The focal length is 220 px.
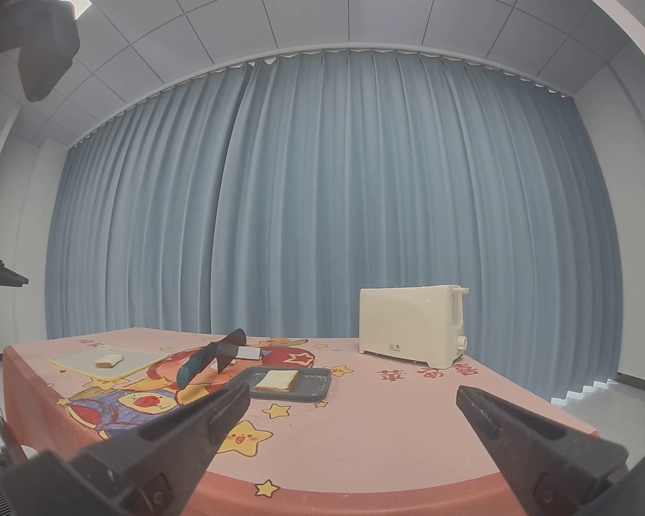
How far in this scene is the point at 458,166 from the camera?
4.006ft

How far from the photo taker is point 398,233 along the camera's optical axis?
1221 millimetres

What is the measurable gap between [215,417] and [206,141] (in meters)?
1.903

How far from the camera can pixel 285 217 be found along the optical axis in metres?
1.315

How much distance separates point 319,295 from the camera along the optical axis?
3.978 ft

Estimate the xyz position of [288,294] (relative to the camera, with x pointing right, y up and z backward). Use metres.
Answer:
(-0.192, -0.205, -1.244)

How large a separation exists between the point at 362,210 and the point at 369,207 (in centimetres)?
4.3

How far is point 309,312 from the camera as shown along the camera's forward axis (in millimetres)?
1207

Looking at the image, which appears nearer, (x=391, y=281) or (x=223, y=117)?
(x=391, y=281)

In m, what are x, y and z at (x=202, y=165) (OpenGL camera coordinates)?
(-0.870, 0.671, -1.467)

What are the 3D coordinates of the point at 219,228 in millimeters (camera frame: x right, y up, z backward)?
(-639, 189, -1336)

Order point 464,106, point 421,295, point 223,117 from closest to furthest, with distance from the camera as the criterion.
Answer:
point 421,295
point 464,106
point 223,117

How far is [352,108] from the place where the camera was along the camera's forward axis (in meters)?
1.389

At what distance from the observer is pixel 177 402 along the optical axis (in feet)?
0.821

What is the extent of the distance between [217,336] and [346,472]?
70.5cm

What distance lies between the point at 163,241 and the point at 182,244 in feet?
0.631

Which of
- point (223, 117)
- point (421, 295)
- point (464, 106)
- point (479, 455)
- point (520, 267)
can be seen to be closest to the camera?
point (479, 455)

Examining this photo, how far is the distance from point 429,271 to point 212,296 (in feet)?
4.182

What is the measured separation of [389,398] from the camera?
264 millimetres

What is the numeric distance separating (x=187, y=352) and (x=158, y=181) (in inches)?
63.72

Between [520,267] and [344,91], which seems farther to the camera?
[344,91]

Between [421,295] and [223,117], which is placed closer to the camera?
[421,295]

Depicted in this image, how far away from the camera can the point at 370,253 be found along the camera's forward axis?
1.220 m
